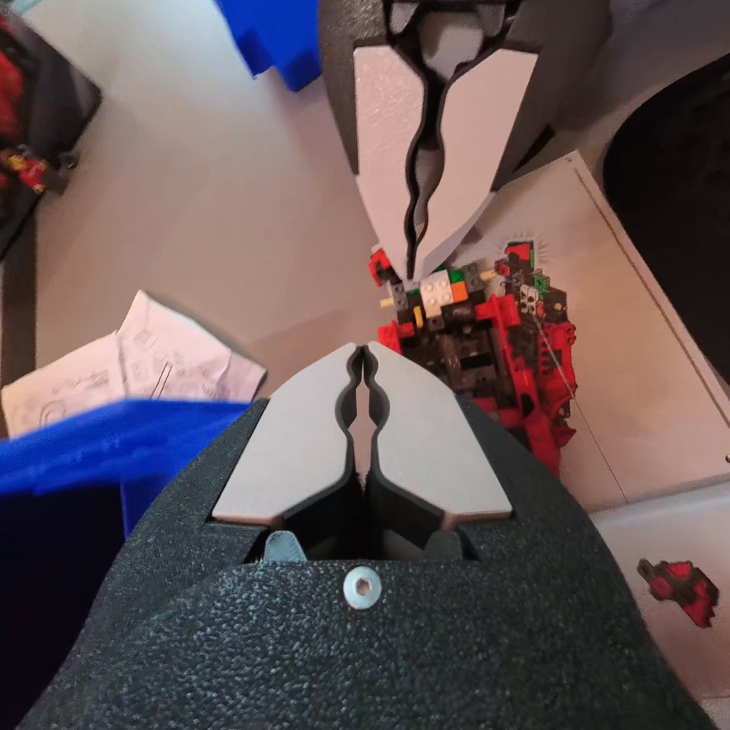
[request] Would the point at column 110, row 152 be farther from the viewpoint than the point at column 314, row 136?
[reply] yes
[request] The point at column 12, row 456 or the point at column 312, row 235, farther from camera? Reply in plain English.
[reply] In this photo, of the point at column 12, row 456 and the point at column 312, row 235, the more distant one is the point at column 312, row 235.
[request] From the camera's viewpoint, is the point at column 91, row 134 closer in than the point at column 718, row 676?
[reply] no
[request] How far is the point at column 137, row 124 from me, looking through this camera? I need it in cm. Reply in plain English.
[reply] From the viewpoint of this photo, the point at column 137, row 124 is 29 cm away.
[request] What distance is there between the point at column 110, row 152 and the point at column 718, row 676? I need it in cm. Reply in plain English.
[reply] The estimated distance from the point at column 718, row 676 to the point at column 110, row 152 is 52 cm.
